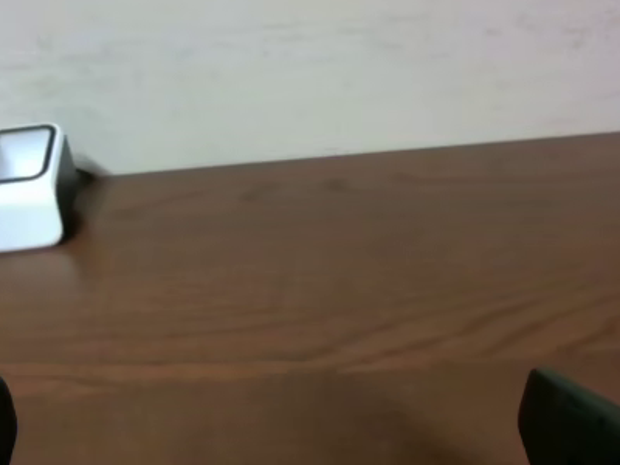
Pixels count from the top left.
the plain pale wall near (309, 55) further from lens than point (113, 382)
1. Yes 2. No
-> 1. Yes
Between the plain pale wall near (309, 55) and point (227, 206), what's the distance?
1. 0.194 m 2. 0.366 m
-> 1. 0.194 m
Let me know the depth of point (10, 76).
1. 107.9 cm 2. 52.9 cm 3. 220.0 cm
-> 2. 52.9 cm
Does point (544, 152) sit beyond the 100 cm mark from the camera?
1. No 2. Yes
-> 1. No
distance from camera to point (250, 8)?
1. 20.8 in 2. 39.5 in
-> 1. 20.8 in
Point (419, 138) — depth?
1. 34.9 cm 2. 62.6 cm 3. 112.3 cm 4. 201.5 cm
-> 2. 62.6 cm
